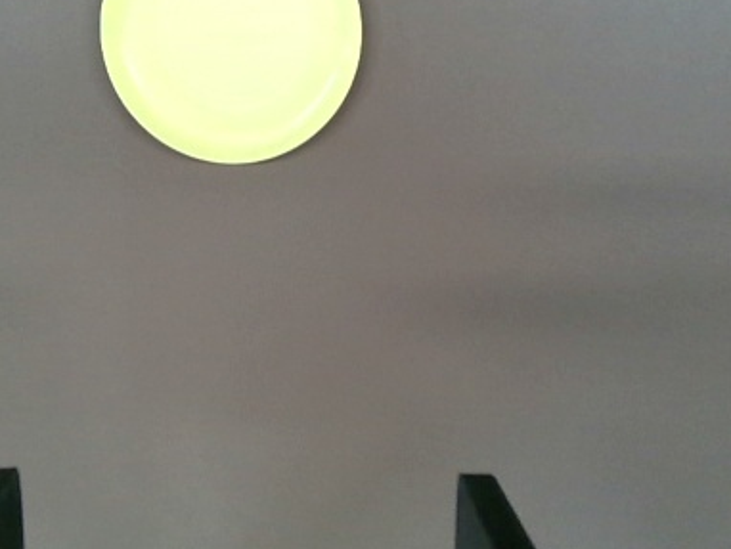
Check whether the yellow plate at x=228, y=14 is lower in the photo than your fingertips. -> No.
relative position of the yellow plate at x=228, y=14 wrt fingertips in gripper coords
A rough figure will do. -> 3 cm to the left, 17 cm up and 39 cm forward to reach the yellow plate.
